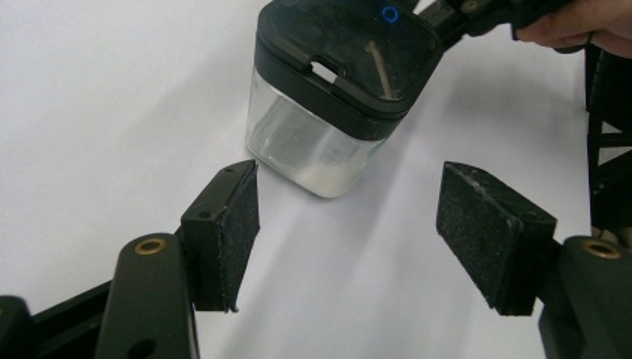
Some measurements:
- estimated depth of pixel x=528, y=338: 187 mm.
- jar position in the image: x=329, y=105
